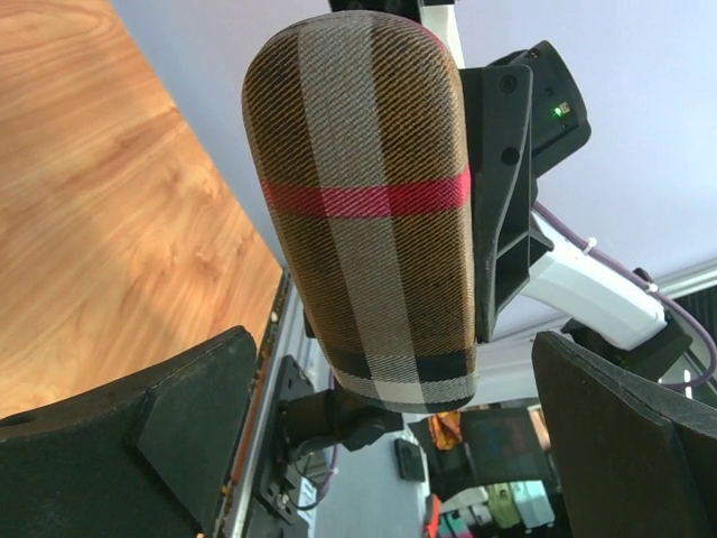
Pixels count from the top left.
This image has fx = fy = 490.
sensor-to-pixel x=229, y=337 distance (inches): 5.2
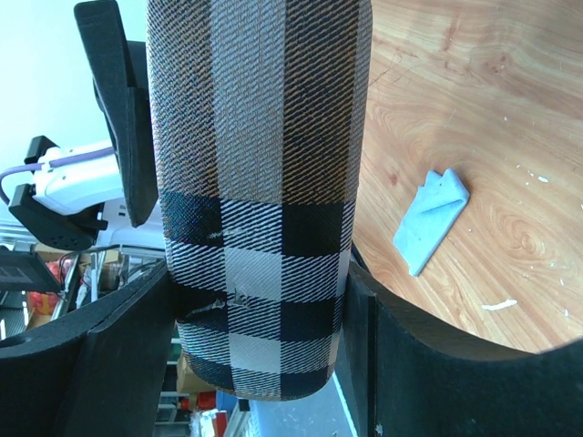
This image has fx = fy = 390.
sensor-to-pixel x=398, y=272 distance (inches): 18.1
